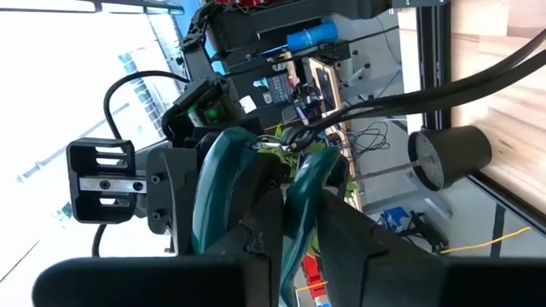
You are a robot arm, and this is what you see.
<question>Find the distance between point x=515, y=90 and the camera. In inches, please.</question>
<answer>15.4</answer>
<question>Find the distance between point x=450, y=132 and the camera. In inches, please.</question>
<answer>19.4</answer>
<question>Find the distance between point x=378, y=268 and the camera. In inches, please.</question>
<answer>2.1</answer>
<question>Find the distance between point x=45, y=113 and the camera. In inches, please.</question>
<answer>110.3</answer>
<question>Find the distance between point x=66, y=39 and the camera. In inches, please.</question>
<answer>122.3</answer>
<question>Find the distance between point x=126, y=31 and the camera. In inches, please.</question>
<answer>150.4</answer>
